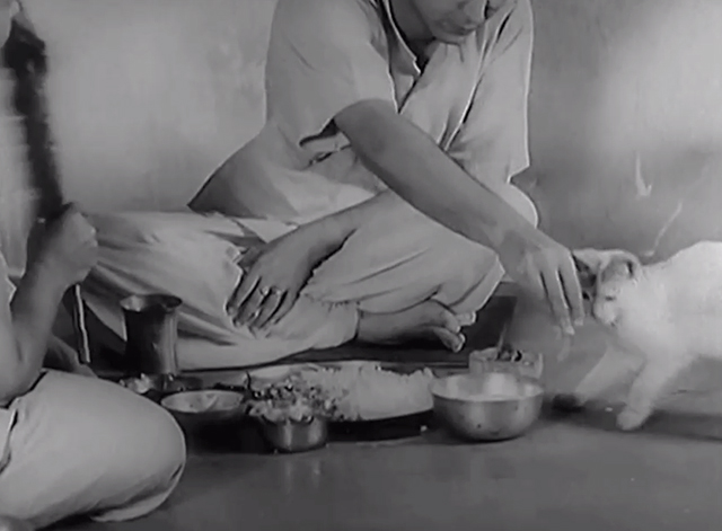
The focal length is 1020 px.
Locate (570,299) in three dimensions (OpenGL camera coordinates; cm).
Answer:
(38, -6, -183)

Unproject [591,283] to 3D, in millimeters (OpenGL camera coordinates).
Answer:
(418, -33, -1848)

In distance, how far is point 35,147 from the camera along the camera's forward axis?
1.86m

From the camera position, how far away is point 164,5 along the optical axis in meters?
1.83

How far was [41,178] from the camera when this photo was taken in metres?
1.87

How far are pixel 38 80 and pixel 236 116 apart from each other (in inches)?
14.1

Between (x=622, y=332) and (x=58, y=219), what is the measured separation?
1.05m

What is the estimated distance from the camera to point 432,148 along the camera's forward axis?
1.82m

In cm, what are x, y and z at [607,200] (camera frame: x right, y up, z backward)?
(44, 12, -183)

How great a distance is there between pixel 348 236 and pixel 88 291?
49cm

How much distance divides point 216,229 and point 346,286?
10.4 inches

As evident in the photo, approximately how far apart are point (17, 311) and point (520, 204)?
89 cm

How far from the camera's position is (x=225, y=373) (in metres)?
1.95

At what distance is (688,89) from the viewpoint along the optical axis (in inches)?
70.6

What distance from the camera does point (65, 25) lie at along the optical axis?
6.01 ft

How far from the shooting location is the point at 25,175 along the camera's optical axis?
1.86 metres

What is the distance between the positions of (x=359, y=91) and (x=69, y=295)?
65cm

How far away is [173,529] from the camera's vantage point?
66.2 inches
